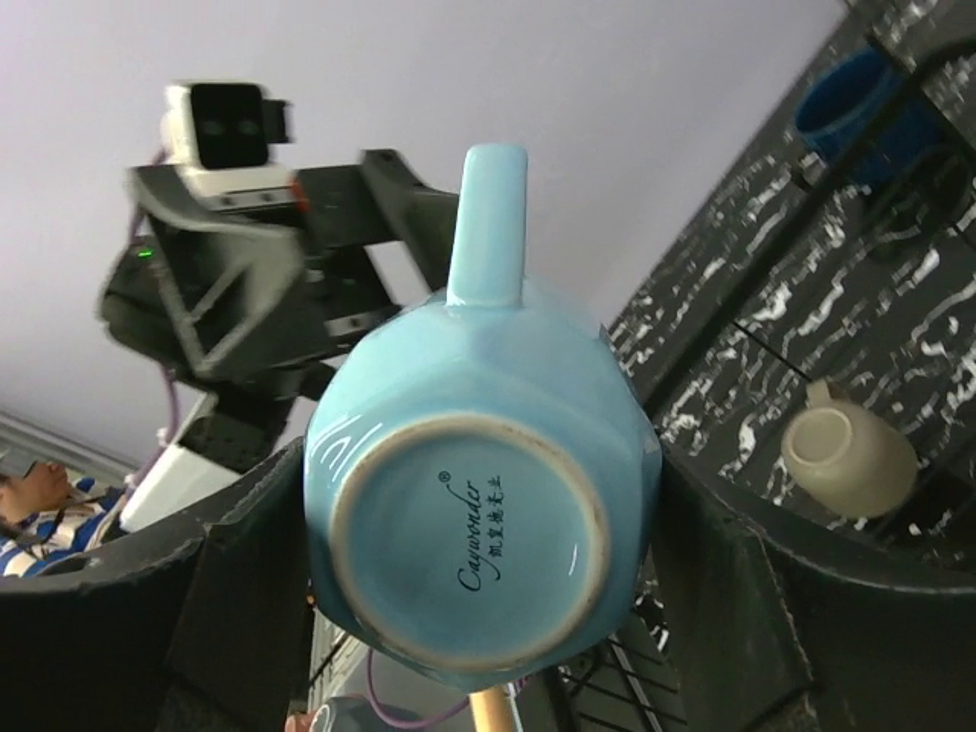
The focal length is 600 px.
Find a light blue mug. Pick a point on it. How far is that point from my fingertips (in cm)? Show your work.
Where the fingertips would meet: at (486, 450), depth ≈ 14.9 cm
Light blue mug: at (482, 450), depth ≈ 9.2 cm
Forward = object depth − fingertip depth = 9.2 − 14.9 = -5.7 cm
Right of the fingertips ≈ 0.0 cm
Down from the fingertips ≈ -0.7 cm
Distance = √(forward² + right² + down²) = √((-5.7)² + 0.0² + (-0.7)²) = 5.7 cm
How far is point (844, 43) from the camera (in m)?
0.68
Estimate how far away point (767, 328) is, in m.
0.56
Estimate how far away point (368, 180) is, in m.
0.32
